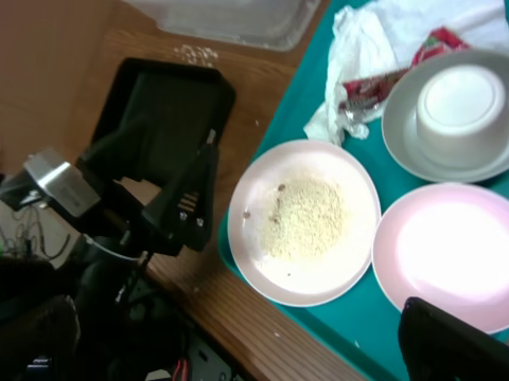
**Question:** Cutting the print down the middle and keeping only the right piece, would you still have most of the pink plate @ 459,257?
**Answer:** yes

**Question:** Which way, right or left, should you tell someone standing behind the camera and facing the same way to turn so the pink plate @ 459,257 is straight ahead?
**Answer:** right

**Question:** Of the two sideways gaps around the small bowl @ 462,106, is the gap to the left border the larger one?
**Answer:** yes

